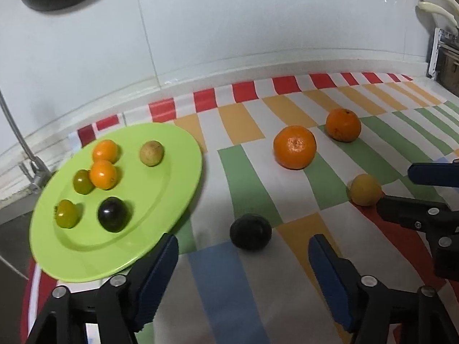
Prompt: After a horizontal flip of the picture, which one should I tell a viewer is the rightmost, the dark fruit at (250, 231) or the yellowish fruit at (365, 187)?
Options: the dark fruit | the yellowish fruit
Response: the dark fruit

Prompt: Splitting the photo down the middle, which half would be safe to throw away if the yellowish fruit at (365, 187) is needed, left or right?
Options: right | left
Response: left

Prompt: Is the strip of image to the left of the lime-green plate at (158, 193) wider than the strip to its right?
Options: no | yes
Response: no

